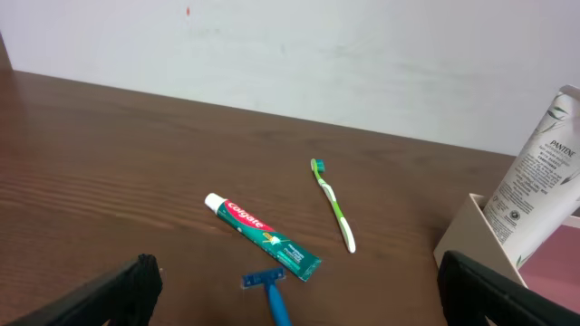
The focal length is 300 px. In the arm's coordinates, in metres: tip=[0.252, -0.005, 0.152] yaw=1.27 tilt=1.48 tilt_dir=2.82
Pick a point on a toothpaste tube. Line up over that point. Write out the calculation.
Toothpaste tube: pixel (301, 262)
Where the gripper would land: below the picture
Gap right in the picture ≈ 0.038 m
Gap up in the picture ≈ 0.134 m
Picture right, in the arm's axes = (cos(yaw), sin(yaw)) = (cos(1.27), sin(1.27)) = (0.296, 0.955)
Picture up, in the arm's axes = (-sin(yaw), cos(yaw)) = (-0.955, 0.296)
Move = gap right × picture right + gap up × picture up = 0.038 × (0.296, 0.955) + 0.134 × (-0.955, 0.296) = (-0.117, 0.076) m
New position = tip + move = (0.252, -0.005) + (-0.117, 0.076) = (0.135, 0.071) m
Length of the move = √((-0.117)² + 0.076²) = 0.140 m
Lined up before moving (within 0.02 m)? 0.140 ≥ 0.02, so no
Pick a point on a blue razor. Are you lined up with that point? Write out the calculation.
Blue razor: pixel (265, 277)
Where the gripper would land: below the picture
Gap right in the picture ≈ 0.004 m
Gap up in the picture ≈ 0.119 m
Picture right, in the arm's axes = (cos(yaw), sin(yaw)) = (cos(1.27), sin(1.27)) = (0.296, 0.955)
Picture up, in the arm's axes = (-sin(yaw), cos(yaw)) = (-0.955, 0.296)
Move = gap right × picture right + gap up × picture up = 0.004 × (0.296, 0.955) + 0.119 × (-0.955, 0.296) = (-0.112, 0.039) m
New position = tip + move = (0.252, -0.005) + (-0.112, 0.039) = (0.140, 0.034) m
Length of the move = √((-0.112)² + 0.039²) = 0.119 m
Lined up (within 0.02 m)? 0.119 ≥ 0.02, so no
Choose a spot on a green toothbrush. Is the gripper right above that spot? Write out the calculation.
Green toothbrush: pixel (317, 164)
Where the gripper would land: below the picture
Gap right in the picture ≈ 0.067 m
Gap up in the picture ≈ 0.322 m
Picture right, in the arm's axes = (cos(yaw), sin(yaw)) = (cos(1.27), sin(1.27)) = (0.296, 0.955)
Picture up, in the arm's axes = (-sin(yaw), cos(yaw)) = (-0.955, 0.296)
Move = gap right × picture right + gap up × picture up = 0.067 × (0.296, 0.955) + 0.322 × (-0.955, 0.296) = (-0.288, 0.159) m
New position = tip + move = (0.252, -0.005) + (-0.288, 0.159) = (-0.036, 0.154) m
Length of the move = √((-0.288)² + 0.159²) = 0.329 m
Lined up (within 0.02 m)? 0.329 ≥ 0.02, so no
